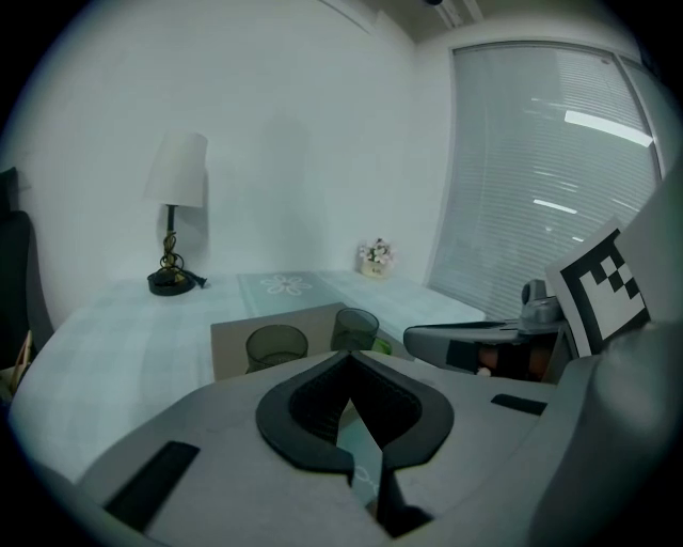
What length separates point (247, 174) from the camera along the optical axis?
1.328 feet

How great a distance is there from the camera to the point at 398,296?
0.565 metres

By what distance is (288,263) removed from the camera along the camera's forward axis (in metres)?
0.592

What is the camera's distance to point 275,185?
0.472m

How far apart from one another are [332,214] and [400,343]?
56.0 cm

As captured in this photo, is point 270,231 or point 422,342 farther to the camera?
point 270,231

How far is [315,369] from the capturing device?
3.06 inches

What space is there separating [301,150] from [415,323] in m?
0.660

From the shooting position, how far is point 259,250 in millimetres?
509

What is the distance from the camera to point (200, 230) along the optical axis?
36.9 centimetres

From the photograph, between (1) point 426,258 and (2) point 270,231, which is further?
(1) point 426,258

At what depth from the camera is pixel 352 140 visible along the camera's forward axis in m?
0.574

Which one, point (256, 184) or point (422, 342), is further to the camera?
point (256, 184)

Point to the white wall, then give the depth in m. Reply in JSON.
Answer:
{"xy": [311, 140], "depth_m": 0.479}

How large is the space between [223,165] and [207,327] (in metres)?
0.443

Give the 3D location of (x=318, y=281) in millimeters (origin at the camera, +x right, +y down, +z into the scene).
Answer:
(-95, 34, 565)

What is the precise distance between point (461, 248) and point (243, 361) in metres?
0.837

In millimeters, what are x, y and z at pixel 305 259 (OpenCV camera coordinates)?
(-159, -51, 633)
